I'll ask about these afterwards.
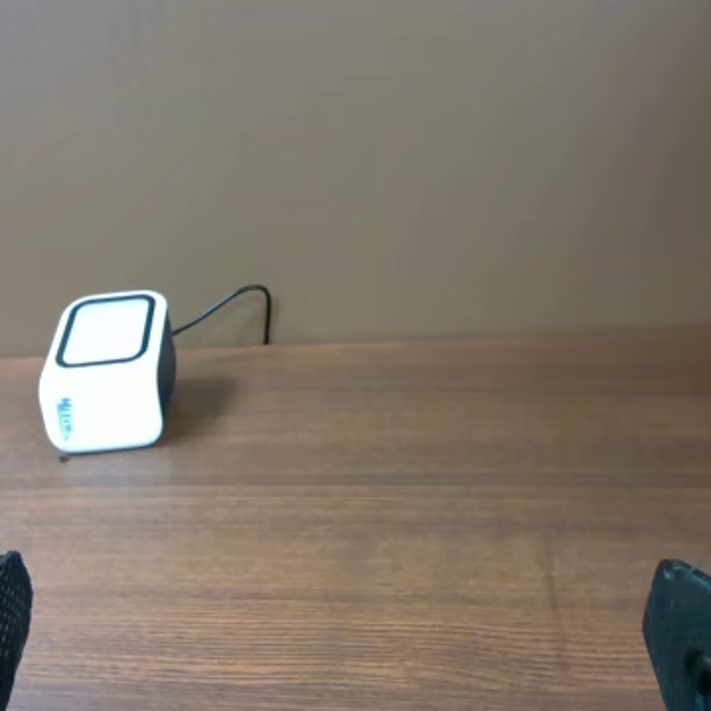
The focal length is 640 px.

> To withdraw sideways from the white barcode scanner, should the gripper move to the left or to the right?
Right.
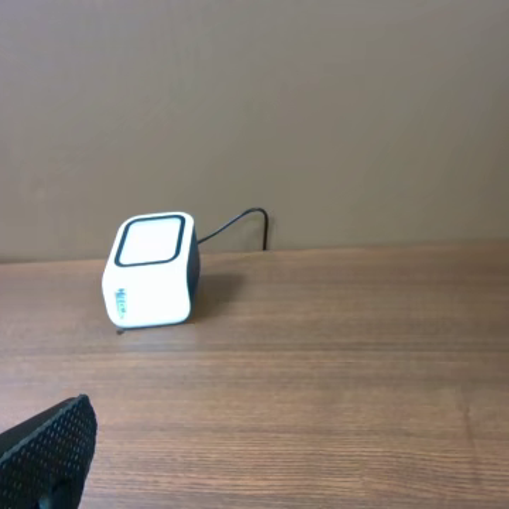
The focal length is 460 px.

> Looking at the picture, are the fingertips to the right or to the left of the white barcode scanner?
Right.
